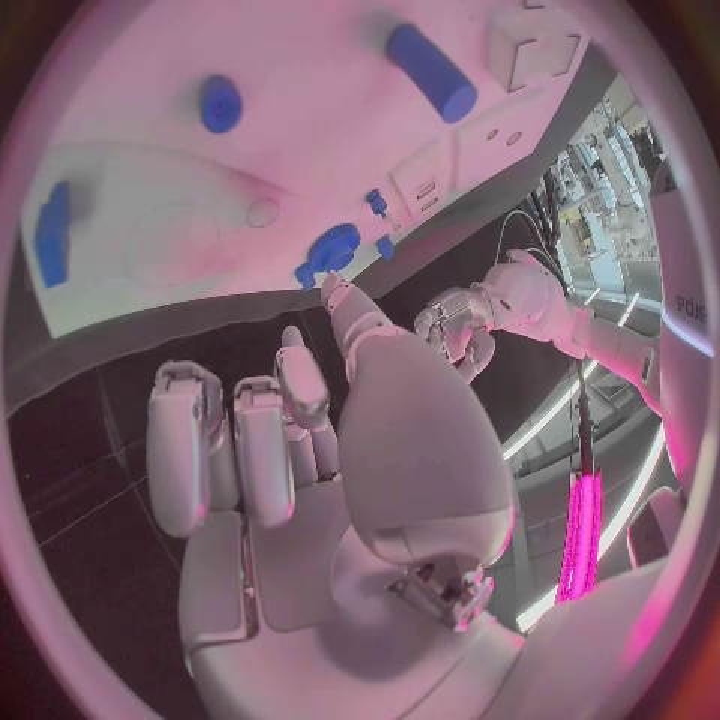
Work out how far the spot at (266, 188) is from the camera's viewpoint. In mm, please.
Depth: 100 millimetres.
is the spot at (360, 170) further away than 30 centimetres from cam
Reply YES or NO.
NO
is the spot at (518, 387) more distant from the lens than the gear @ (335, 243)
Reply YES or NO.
YES
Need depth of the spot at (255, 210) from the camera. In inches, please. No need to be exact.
It's about 4 inches away.
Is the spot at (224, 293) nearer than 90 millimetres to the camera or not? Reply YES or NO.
NO
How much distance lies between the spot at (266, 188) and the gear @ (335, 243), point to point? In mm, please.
94 millimetres
